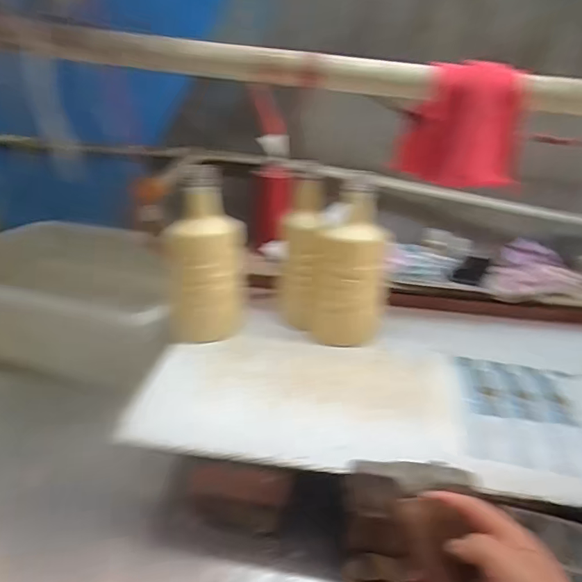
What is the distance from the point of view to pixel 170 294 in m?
0.683

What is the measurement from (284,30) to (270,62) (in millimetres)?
393

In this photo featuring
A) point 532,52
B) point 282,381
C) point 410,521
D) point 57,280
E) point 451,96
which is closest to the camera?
point 410,521

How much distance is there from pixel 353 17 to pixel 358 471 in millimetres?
770

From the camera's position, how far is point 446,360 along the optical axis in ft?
2.225

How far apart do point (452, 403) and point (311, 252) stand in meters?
0.278

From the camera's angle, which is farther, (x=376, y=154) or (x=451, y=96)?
(x=376, y=154)

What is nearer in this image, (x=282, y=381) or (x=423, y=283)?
(x=282, y=381)

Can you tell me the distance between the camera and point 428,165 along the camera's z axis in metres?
0.637

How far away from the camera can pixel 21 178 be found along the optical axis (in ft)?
2.687

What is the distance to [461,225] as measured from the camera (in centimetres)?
111.4

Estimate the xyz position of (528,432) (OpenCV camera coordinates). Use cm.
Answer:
(28.8, 17.1, 55.0)

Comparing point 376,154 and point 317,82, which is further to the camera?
point 376,154

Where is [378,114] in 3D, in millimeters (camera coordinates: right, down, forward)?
(161, -326, 838)

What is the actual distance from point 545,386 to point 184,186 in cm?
56.4

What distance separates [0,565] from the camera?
1.696 feet

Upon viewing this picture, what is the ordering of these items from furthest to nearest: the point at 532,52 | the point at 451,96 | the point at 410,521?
1. the point at 532,52
2. the point at 451,96
3. the point at 410,521

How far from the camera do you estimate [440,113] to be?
568mm

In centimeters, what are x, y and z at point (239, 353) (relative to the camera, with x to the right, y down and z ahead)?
(-7.7, 9.3, 67.9)

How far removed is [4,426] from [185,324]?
13.25 inches

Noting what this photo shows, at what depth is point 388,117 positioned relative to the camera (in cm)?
82.7

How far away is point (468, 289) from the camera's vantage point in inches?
32.41

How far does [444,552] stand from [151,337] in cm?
47.8
